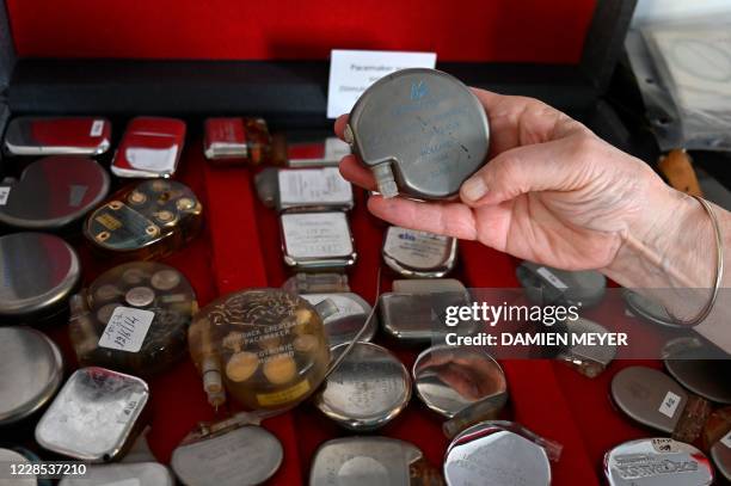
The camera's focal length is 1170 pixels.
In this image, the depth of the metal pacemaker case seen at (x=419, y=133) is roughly 56 centimetres.
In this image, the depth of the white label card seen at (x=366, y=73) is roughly 70 centimetres.
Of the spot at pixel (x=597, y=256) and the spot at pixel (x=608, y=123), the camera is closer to the spot at pixel (x=597, y=256).
